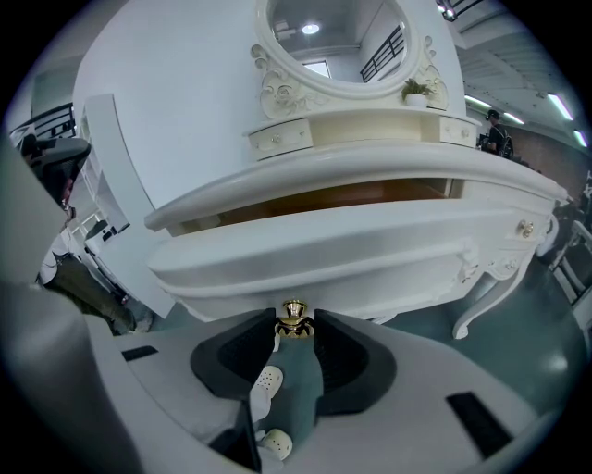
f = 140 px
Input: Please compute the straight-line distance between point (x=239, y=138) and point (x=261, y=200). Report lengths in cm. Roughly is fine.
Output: 57 centimeters
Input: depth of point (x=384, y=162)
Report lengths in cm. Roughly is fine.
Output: 9 centimeters
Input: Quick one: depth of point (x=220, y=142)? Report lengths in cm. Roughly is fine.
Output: 49 centimeters
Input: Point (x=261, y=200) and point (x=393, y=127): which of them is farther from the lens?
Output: Point (x=393, y=127)
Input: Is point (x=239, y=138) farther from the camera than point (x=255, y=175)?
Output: Yes
